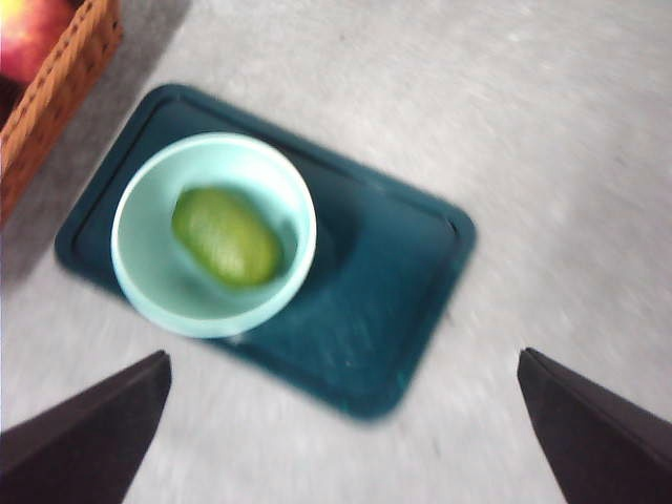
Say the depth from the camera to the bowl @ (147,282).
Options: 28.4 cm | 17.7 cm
28.4 cm
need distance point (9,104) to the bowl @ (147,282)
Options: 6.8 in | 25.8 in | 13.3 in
6.8 in
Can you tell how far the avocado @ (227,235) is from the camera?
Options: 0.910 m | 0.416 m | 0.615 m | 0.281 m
0.281 m
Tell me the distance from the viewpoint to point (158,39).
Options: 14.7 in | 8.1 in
14.7 in
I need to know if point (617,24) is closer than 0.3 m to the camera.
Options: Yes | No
No
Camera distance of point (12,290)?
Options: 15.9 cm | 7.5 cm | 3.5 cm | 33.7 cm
33.7 cm
